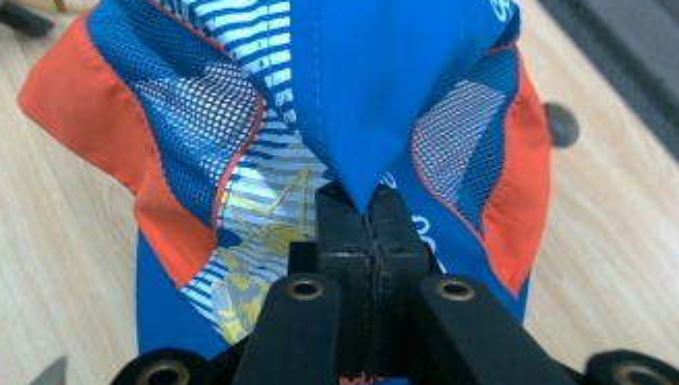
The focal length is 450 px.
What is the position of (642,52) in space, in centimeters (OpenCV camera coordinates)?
(87.4, -40.4, 133.5)

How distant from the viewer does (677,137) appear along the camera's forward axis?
1263mm

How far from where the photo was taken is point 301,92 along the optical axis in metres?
0.106

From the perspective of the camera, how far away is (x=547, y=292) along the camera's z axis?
387mm

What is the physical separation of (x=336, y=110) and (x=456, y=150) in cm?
5.9

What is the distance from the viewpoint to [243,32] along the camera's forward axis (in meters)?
0.107

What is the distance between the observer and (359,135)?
0.110m

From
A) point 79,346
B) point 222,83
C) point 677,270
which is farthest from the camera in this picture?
point 677,270

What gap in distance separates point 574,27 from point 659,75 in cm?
27.2

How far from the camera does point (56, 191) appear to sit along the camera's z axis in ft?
1.115

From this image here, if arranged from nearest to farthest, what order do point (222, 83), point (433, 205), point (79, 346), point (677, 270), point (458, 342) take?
point (458, 342) → point (222, 83) → point (433, 205) → point (79, 346) → point (677, 270)

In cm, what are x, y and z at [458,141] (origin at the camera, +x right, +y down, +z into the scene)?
(3.9, -1.7, 15.2)

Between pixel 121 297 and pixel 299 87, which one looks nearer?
pixel 299 87

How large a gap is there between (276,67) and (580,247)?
15.15 inches

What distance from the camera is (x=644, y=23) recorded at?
137.2 centimetres

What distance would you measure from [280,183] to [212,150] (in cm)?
2.4

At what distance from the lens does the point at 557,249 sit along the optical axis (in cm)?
40.1

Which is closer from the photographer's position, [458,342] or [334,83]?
[458,342]

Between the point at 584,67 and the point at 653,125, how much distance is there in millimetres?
990

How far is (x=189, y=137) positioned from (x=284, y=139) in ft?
0.108

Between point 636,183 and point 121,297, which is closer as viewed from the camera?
point 121,297

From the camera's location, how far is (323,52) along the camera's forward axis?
4.40 inches

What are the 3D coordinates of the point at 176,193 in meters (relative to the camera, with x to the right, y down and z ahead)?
(-0.051, 0.000, 0.139)
